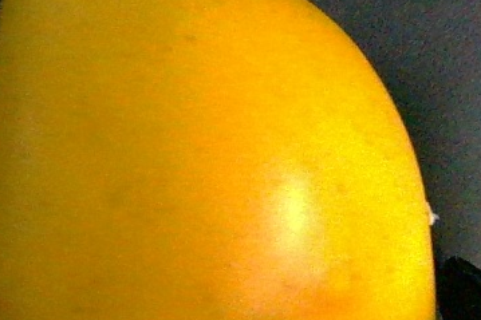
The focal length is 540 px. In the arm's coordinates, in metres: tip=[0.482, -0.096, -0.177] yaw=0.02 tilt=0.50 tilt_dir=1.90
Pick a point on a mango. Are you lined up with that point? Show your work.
Mango: at (188, 214)
Spot straight below the gripper: (216, 273)
Gap right in the image ≈ 0.000 m
Gap up in the image ≈ 0.018 m
Image right, in the arm's axes = (cos(yaw), sin(yaw)) = (cos(0.02), sin(0.02)) = (1.000, 0.020)
Image up, in the arm's axes = (-sin(yaw), cos(yaw)) = (-0.020, 1.000)
Move = gap right × image right + gap up × image up = 0.000 × (1.000, 0.020) + 0.018 × (-0.020, 1.000) = (0.000, 0.018) m
Target = tip + move = (0.482, -0.096) + (0.000, 0.018) = (0.482, -0.078) m
Distance to move = √(0.000² + 0.018²) = 0.018 m
Lined up (within 0.02 m)? 0.018 < 0.02, so yes
